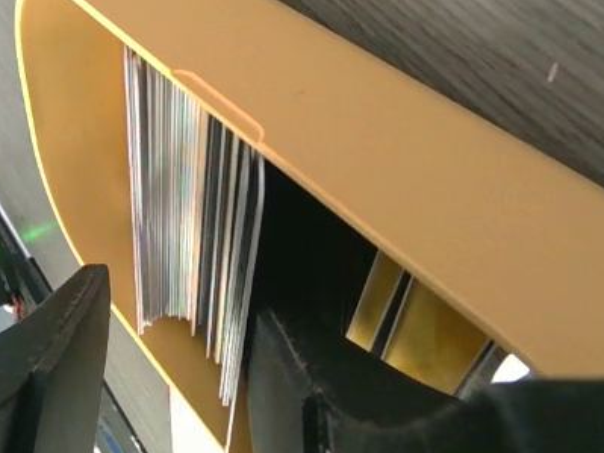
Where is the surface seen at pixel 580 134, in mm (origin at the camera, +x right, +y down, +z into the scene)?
(43, -15, 112)

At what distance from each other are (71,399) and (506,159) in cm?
7.5

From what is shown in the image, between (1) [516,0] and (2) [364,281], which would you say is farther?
(2) [364,281]

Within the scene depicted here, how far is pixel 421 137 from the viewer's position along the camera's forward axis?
0.355 ft

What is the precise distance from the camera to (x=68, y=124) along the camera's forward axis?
0.638 ft

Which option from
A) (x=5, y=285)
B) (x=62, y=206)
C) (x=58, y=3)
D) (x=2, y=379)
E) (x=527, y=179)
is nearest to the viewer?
(x=2, y=379)

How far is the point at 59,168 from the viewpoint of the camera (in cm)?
20.1

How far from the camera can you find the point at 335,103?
4.40 inches

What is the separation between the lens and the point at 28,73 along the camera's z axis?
17.7 centimetres

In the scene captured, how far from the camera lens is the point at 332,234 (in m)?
0.13

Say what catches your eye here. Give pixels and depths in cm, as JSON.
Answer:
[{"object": "tray", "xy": [459, 191], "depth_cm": 9.9}]

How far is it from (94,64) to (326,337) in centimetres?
12.2

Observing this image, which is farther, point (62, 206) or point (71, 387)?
point (62, 206)

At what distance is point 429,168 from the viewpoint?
10.2 cm

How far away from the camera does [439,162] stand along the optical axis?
0.340 feet

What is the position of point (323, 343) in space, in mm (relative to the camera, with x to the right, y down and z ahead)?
(3, 17, 99)

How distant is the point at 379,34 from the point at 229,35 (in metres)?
0.03

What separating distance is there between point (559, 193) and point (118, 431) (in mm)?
409
